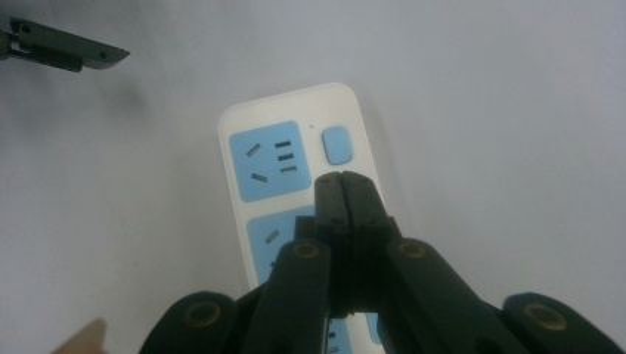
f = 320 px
Can you tell if the surface at <306, 233> is more than 6 cm away from the camera? Write 1 for yes and 0 for no. -> 1
Can you tell if the small blue switch at pixel <337, 145> is more than 6.6 cm away from the camera? Write 1 for yes and 0 for no. -> 1
Can you tell if the surface at <96, 18> is more than 31 cm away from the camera? Write 1 for yes and 0 for no. -> 0
Can you tell if the surface at <578, 44> is more than 10 cm away from the camera? Write 1 for yes and 0 for no. -> 1
Can you tell if the surface at <64, 282> is more than 8 cm away from the camera? Write 1 for yes and 0 for no. -> 1
Can you tell if the surface at <290, 15> is more than 10 cm away from the camera? Write 1 for yes and 0 for no. -> 1
What is the range offset of the surface at <200, 118> behind the surface at <21, 34>? -> About 5 cm
